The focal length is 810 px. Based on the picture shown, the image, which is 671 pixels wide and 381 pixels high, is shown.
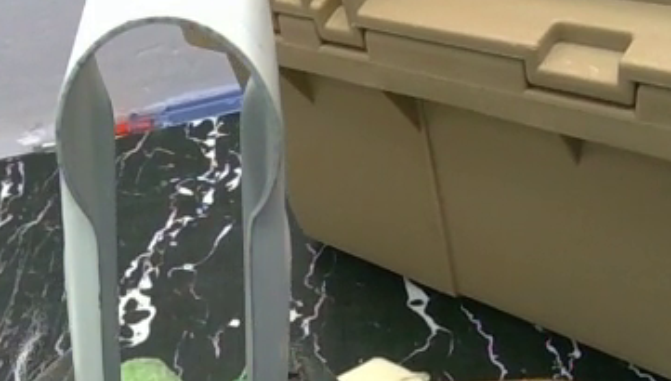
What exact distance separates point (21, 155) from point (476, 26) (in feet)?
1.488

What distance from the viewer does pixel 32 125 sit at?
61.6 centimetres

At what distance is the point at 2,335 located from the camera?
460mm

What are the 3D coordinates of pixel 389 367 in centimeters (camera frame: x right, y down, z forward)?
(2.2, 7.5, 34.1)

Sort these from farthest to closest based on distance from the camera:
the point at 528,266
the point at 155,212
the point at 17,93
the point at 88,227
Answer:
1. the point at 17,93
2. the point at 155,212
3. the point at 528,266
4. the point at 88,227

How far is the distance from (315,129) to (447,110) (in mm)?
79

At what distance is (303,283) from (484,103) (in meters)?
0.204

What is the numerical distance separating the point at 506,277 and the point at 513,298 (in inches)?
0.66

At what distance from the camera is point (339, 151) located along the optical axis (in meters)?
0.372

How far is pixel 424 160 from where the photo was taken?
33.8 cm

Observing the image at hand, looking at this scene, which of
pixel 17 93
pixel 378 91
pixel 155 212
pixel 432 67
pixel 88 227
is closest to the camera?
pixel 88 227

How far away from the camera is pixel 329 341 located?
409 millimetres

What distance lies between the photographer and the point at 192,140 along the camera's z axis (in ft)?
1.861

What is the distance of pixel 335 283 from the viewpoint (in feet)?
1.440

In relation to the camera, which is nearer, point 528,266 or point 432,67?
point 432,67

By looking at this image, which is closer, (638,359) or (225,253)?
(638,359)

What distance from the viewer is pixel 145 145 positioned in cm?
57.5

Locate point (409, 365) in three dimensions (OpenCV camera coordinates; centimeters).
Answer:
(3.5, 8.4, 38.9)

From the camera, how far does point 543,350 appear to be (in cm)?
38.1

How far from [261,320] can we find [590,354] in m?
0.311

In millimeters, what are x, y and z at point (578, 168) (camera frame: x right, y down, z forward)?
(82, -7, 289)

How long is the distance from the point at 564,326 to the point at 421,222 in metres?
0.078

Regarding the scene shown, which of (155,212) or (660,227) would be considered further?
(155,212)
